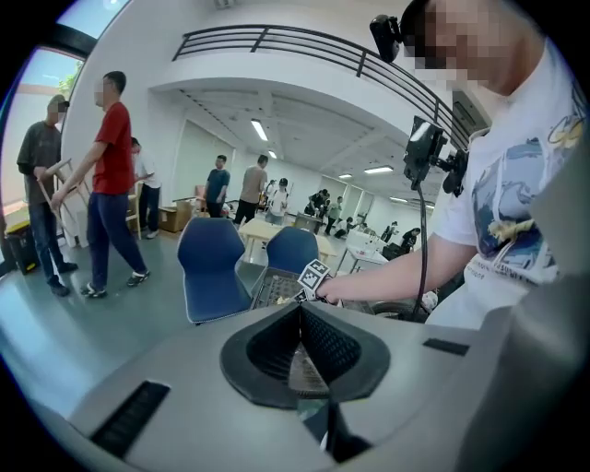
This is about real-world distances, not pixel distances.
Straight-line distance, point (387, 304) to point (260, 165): 3.0 m.
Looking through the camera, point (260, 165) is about 2.6 m away.
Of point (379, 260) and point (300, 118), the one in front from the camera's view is point (379, 260).
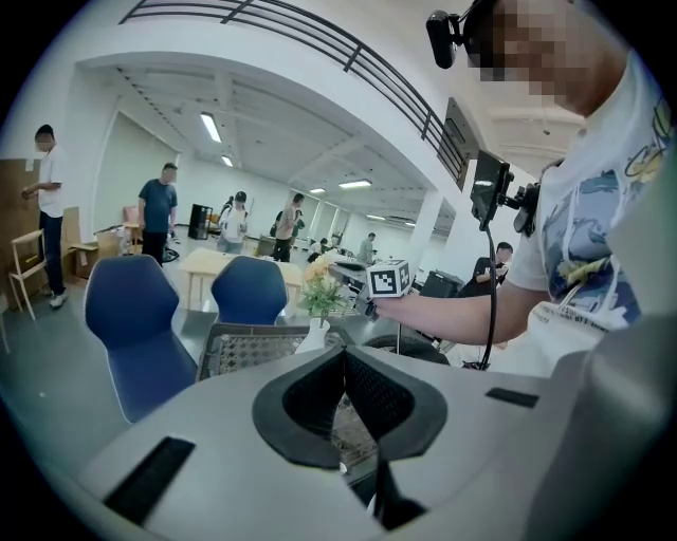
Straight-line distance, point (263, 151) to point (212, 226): 2.8 m.
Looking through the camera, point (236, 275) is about 0.8 m away.
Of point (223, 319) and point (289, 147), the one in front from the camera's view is point (223, 319).
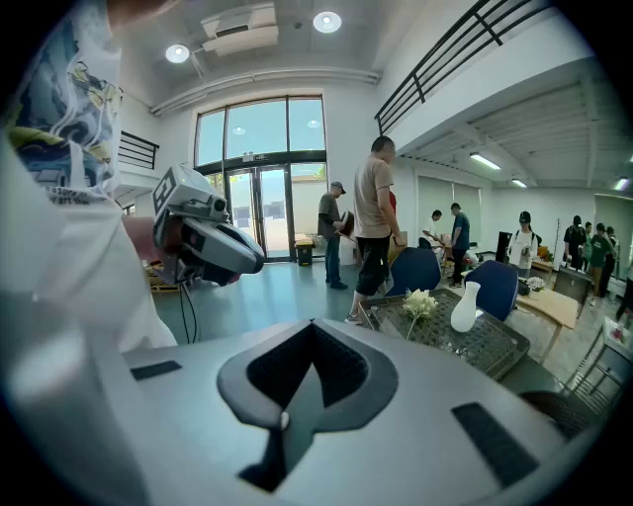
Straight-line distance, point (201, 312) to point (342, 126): 4.8 m.
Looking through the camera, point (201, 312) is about 1.9 m away.
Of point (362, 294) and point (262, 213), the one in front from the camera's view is point (362, 294).
